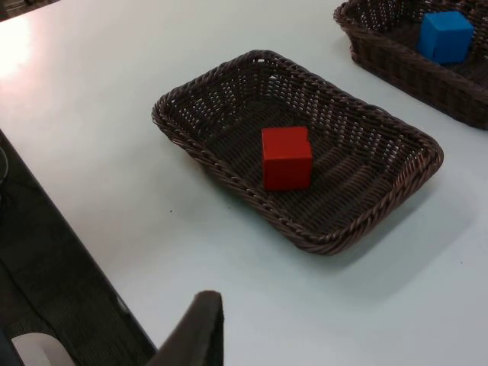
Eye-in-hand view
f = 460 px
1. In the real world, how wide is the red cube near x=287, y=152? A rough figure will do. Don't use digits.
five centimetres
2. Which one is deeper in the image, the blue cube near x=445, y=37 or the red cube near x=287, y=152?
the blue cube
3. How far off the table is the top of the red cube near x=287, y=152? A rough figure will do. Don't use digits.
six centimetres
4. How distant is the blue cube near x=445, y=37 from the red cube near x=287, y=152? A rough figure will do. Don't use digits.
thirty centimetres
